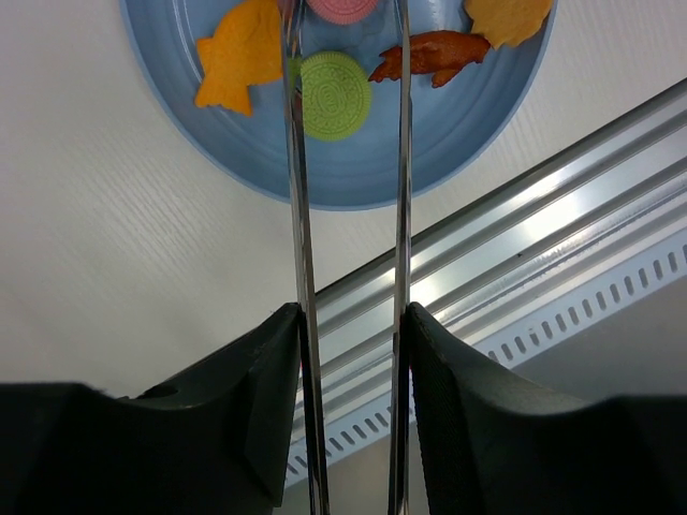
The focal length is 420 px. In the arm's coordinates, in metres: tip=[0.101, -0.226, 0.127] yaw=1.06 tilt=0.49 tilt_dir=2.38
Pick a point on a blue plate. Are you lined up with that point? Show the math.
Blue plate: pixel (354, 177)
Where the gripper would land: (328, 214)
Error right in the picture ≈ 0.014 m
Error up in the picture ≈ 0.025 m
Picture right, in the arm's axes = (cos(yaw), sin(yaw)) = (cos(1.06), sin(1.06)) = (0.489, 0.872)
Picture up, in the arm's axes = (-sin(yaw), cos(yaw)) = (-0.872, 0.489)
Move = error right × picture right + error up × picture up = 0.014 × (0.489, 0.872) + 0.025 × (-0.872, 0.489) = (-0.015, 0.024) m
Goal = tip + move = (0.101, -0.226) + (-0.015, 0.024) = (0.086, -0.202) m
Length of the move = √((-0.015)² + 0.024²) = 0.028 m
Lined up (within 0.02 m)? 0.028 ≥ 0.02, so no
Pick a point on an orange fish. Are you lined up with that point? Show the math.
Orange fish: pixel (242, 57)
Where the gripper would land: (328, 214)
Error right in the picture ≈ -0.041 m
Error up in the picture ≈ 0.087 m
Picture right, in the arm's axes = (cos(yaw), sin(yaw)) = (cos(1.06), sin(1.06)) = (0.489, 0.872)
Picture up, in the arm's axes = (-sin(yaw), cos(yaw)) = (-0.872, 0.489)
Move = error right × picture right + error up × picture up = -0.041 × (0.489, 0.872) + 0.087 × (-0.872, 0.489) = (-0.096, 0.007) m
Goal = tip + move = (0.101, -0.226) + (-0.096, 0.007) = (0.005, -0.219) m
Length of the move = √((-0.096)² + 0.007²) = 0.096 m
Lined up (within 0.02 m)? 0.096 ≥ 0.02, so no
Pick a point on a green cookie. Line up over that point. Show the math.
Green cookie: pixel (335, 94)
Where the gripper would land: (328, 214)
Error right in the picture ≈ 0.005 m
Error up in the picture ≈ 0.069 m
Picture right, in the arm's axes = (cos(yaw), sin(yaw)) = (cos(1.06), sin(1.06)) = (0.489, 0.872)
Picture up, in the arm's axes = (-sin(yaw), cos(yaw)) = (-0.872, 0.489)
Move = error right × picture right + error up × picture up = 0.005 × (0.489, 0.872) + 0.069 × (-0.872, 0.489) = (-0.058, 0.038) m
Goal = tip + move = (0.101, -0.226) + (-0.058, 0.038) = (0.043, -0.188) m
Length of the move = √((-0.058)² + 0.038²) = 0.069 m
Lined up before the move (within 0.02 m)? 0.069 ≥ 0.02, so no
